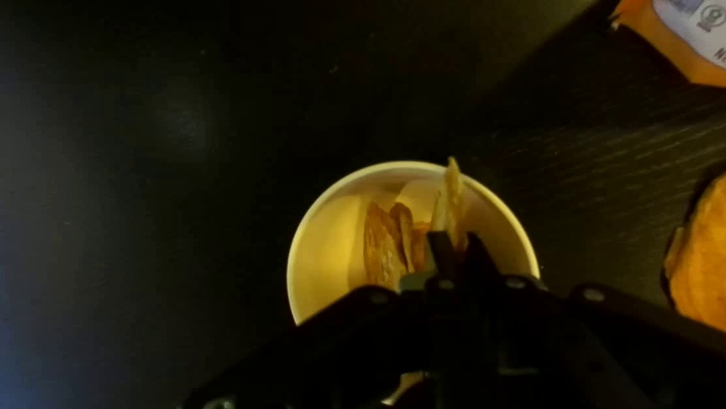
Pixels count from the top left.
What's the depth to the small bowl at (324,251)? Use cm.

Roughly 24.9 cm.

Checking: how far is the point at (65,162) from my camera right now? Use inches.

Roughly 13.0 in.

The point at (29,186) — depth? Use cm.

Roughly 34.2 cm.

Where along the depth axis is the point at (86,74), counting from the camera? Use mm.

Roughly 315 mm.

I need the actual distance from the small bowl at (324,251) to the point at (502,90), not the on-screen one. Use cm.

Roughly 12.6 cm.

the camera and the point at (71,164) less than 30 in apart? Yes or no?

Yes.

